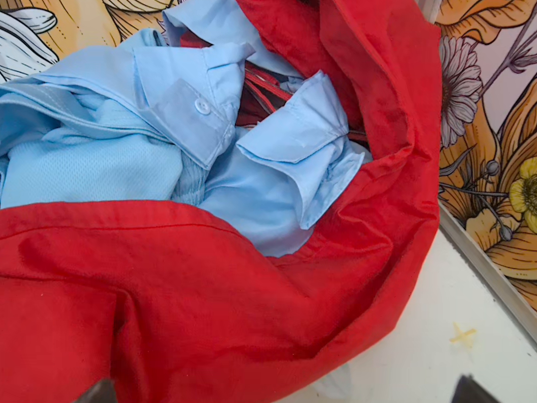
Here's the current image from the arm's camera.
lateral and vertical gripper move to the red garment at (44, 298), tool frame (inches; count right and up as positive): [-4.7, -1.2]
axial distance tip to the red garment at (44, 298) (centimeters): 7.3
